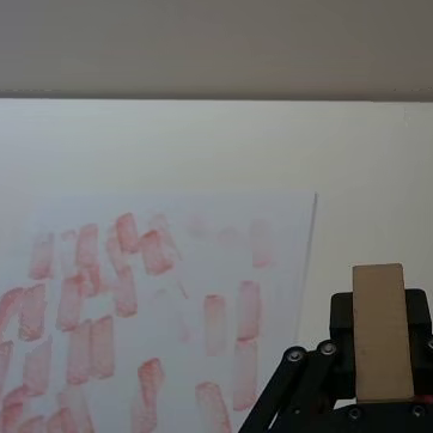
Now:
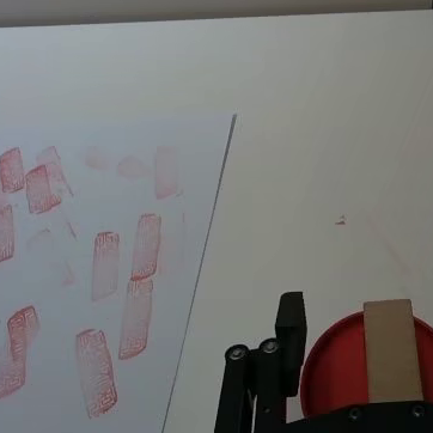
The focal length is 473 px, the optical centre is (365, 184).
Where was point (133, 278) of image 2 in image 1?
[239, 338]
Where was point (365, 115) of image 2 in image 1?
[430, 200]
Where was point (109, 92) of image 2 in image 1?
[206, 166]
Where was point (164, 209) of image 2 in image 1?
[261, 278]
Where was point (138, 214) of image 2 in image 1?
[239, 281]
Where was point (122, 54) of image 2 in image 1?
[215, 130]
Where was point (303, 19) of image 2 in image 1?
[371, 106]
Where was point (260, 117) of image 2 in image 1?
[338, 197]
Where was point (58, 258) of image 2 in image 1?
[174, 317]
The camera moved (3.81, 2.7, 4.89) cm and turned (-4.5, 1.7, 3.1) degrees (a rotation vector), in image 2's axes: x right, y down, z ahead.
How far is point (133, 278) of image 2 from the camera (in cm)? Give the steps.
In image 1: (239, 338)
Lens distortion: small
With the camera's turn undone = (239, 338) rotated by (4.5, -1.7, -3.1) degrees = (234, 306)
Disparity in x = 234 − 133 = 101 px
Pixels from centre = 234 − 365 = -131 px
Depth = (focal length × move right − pixels from centre × move ahead) ÷ disparity = (473 × 3.81 − (-131) × 4.89) ÷ 101 = (1802.13 − (-640.59)) ÷ 101 = 2442.72 ÷ 101 = 24.2 cm
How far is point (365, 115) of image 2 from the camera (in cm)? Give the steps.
In image 1: (430, 200)
Lens distortion: small
With the camera's turn undone = (430, 200) rotated by (4.5, -1.7, -3.1) degrees = (416, 160)
Disparity in x = 416 − 365 = 51 px
Pixels from centre = 416 − 365 = 51 px
Depth = (focal length × move right − pixels from centre × move ahead) ÷ disparity = (473 × 3.81 − 51 × 4.89) ÷ 51 = (1802.13 − 249.39) ÷ 51 = 1552.74 ÷ 51 = 30.4 cm
